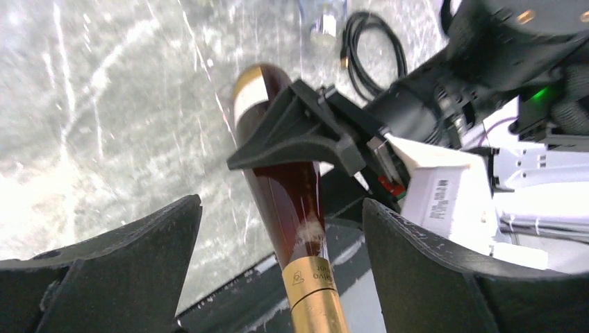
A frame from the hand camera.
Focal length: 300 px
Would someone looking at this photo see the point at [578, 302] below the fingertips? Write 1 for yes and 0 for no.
1.
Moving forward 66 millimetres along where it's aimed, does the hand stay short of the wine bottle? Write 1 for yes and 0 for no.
0
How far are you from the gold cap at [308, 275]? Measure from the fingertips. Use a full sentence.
The gap between the jaw tips and the gold cap at [308, 275] is about 50 millimetres.
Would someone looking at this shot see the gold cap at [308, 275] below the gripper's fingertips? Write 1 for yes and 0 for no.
1.
